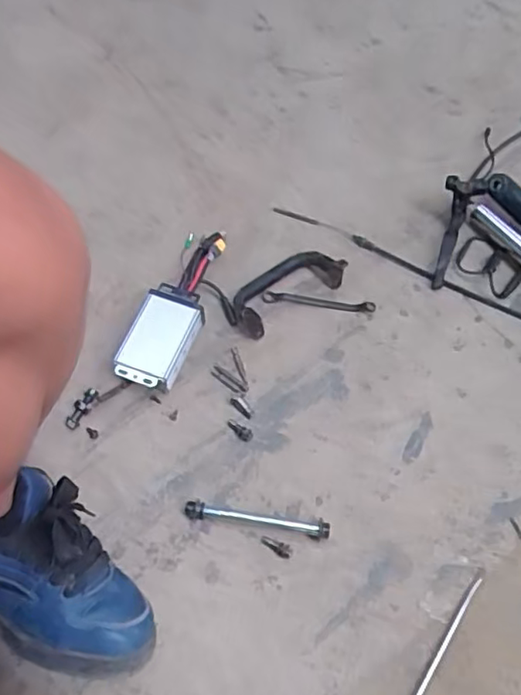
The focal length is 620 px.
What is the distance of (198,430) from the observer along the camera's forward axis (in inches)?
26.97

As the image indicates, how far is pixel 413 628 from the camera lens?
1.981ft

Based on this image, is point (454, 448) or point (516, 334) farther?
point (516, 334)

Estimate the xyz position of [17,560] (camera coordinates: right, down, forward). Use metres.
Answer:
(-0.205, 0.180, 0.513)

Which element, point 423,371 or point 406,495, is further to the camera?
point 423,371

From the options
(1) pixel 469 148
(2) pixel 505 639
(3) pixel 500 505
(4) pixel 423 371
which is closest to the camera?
(2) pixel 505 639

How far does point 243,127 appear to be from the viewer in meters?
0.902

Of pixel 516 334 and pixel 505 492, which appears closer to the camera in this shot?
pixel 505 492

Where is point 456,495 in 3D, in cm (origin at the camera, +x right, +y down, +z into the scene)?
(21.0, 15.9, 66.6)

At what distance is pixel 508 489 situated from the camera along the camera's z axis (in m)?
0.671

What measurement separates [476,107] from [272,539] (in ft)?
2.397

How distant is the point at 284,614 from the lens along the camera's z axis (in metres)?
0.609

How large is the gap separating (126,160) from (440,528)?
2.025ft

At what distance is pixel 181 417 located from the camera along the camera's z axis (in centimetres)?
69.1

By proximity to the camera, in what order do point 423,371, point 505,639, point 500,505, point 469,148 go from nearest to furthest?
point 505,639, point 500,505, point 423,371, point 469,148

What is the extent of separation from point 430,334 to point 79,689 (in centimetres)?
54.3

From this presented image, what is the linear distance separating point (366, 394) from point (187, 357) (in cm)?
21.4

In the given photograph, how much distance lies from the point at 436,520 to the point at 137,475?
0.321m

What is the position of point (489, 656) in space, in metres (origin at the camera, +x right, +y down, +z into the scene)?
(0.221, 0.298, 0.596)

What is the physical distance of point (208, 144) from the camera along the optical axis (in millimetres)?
889

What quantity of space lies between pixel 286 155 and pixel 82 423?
477mm

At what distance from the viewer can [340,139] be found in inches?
35.94

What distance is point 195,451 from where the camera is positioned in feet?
2.218
